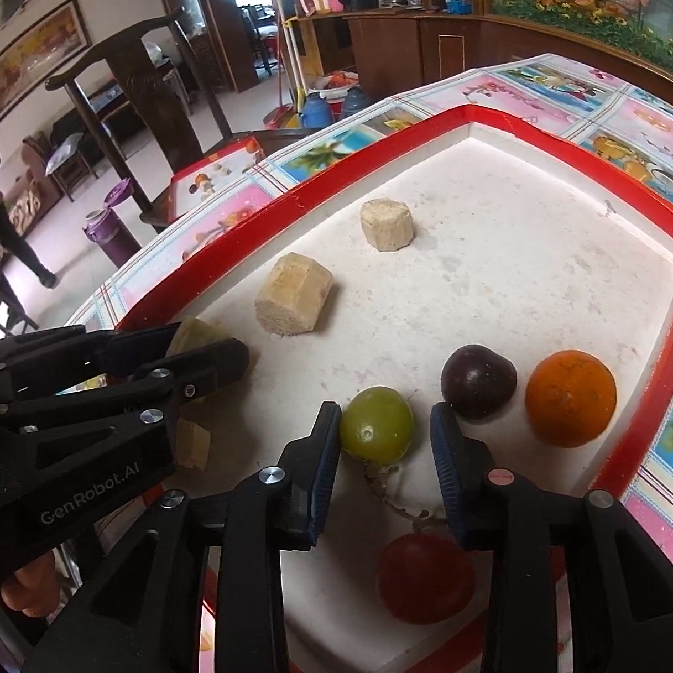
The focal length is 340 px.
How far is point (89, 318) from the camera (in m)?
0.171
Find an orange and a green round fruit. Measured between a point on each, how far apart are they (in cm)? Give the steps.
Orange: at (571, 389), depth ≈ 9.8 cm
Green round fruit: at (377, 419), depth ≈ 10.6 cm
Gap across the image ≈ 6.4 cm
Depth gap = 10.6 - 9.8 = 0.8 cm
Distance = sqrt(gap across the image^2 + depth gap^2) = sqrt(6.4^2 + 0.8^2) = 6.4 cm
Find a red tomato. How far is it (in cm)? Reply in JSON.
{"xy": [423, 577], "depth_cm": 7.7}
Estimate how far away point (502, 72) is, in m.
0.309
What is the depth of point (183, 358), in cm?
10.8
